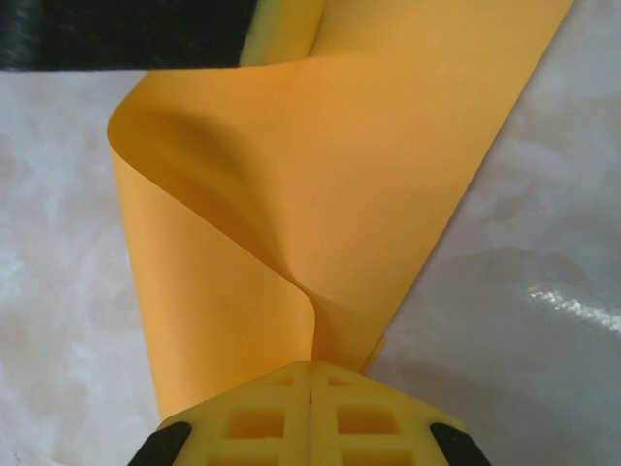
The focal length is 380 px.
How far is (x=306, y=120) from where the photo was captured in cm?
9.9

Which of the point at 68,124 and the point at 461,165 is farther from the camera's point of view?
the point at 68,124

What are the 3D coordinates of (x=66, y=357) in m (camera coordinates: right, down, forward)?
(-0.084, 0.041, 0.129)

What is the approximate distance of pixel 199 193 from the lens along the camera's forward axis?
4.20 inches

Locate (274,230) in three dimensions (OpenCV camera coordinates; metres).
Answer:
(-0.010, -0.002, 0.102)

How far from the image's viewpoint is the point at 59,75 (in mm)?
133

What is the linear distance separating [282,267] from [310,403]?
0.040 m

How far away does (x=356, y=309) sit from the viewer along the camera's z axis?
0.096 m

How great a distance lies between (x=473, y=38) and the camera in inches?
3.39

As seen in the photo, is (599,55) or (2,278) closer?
(599,55)

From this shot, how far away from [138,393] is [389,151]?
105 mm

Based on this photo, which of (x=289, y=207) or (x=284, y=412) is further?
(x=289, y=207)

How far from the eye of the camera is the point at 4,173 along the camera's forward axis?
0.141 metres

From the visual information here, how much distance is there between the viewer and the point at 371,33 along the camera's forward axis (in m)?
0.093

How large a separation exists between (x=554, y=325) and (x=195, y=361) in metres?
0.090

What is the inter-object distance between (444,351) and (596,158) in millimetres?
53

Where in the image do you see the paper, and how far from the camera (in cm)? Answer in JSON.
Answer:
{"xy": [320, 184], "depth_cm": 9.8}

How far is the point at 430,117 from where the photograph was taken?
0.090m
